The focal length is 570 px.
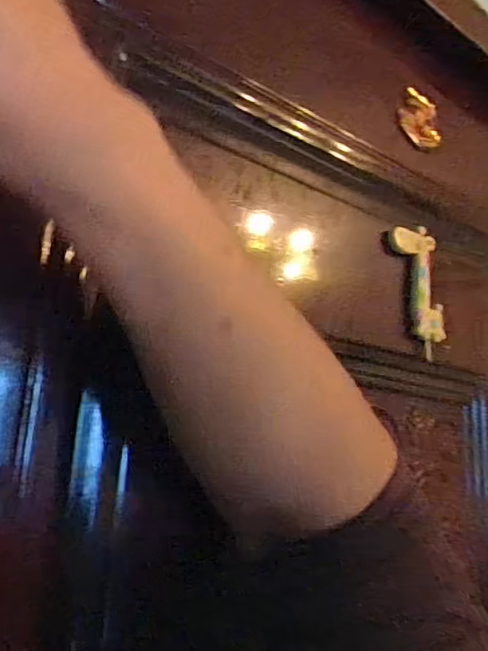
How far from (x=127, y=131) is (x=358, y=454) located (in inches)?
5.91

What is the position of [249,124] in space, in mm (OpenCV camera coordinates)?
(5, -170, 470)

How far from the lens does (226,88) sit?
18.78 inches

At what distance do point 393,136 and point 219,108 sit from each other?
15.3cm

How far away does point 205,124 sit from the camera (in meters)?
0.501

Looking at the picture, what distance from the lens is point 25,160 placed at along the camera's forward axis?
6.61 inches

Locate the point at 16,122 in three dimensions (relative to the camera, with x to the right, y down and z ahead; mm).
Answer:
(-68, -60, 163)

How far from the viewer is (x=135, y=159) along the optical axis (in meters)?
0.180

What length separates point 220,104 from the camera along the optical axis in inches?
19.12

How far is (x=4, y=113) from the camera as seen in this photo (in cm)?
16.1

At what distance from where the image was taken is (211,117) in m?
0.496

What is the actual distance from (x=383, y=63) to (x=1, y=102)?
370 mm

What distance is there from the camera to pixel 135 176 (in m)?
0.180

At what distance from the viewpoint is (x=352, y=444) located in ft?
0.760

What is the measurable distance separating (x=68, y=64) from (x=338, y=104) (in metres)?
0.345

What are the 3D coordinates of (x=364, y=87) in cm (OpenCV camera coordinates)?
(9.8, -19.5, 45.9)
